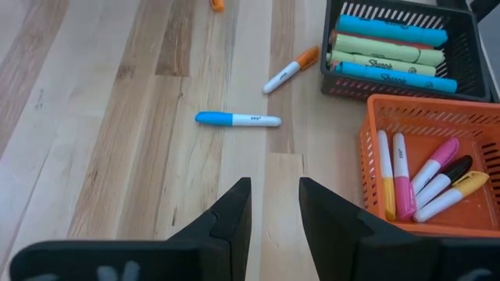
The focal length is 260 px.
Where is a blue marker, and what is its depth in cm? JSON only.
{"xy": [237, 118], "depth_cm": 26.1}
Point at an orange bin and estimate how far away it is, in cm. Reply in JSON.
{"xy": [422, 143], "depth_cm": 26.4}
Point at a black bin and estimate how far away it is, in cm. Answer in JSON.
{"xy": [402, 47], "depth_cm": 27.8}
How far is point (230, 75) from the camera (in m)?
0.29
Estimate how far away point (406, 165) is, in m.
0.25
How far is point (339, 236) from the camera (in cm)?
6.7
